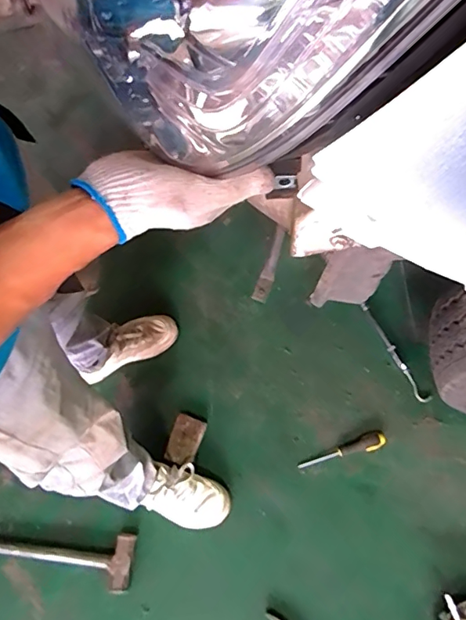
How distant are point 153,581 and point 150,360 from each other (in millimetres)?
486

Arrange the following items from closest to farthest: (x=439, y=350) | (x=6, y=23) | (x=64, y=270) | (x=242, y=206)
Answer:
(x=64, y=270) → (x=439, y=350) → (x=242, y=206) → (x=6, y=23)

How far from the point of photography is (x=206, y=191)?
1.238ft

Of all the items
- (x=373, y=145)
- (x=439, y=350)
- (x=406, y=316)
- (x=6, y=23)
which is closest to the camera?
(x=373, y=145)

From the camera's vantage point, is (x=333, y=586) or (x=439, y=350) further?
(x=333, y=586)

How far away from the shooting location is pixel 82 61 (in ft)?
5.74

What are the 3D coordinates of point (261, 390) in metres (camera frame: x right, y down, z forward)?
(0.074, 0.197, 1.228)

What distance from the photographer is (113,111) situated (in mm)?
1731

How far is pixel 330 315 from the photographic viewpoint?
1277mm

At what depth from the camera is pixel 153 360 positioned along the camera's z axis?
1.28 metres

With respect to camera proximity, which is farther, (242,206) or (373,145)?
(242,206)

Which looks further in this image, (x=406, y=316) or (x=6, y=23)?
(x=6, y=23)

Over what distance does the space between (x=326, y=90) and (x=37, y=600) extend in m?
1.18

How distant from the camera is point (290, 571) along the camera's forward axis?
1052 mm

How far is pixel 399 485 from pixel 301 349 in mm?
387

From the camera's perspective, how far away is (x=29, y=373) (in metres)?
0.52

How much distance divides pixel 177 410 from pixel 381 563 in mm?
557

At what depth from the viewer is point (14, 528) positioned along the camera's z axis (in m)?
1.15

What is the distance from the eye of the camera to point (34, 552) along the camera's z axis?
1105 mm

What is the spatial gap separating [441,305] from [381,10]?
0.70 m

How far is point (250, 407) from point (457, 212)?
3.016ft

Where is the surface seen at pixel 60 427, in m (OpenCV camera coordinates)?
(-0.194, 0.132, 0.581)

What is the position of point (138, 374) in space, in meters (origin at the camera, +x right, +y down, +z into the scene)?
(-0.233, 0.157, 1.256)
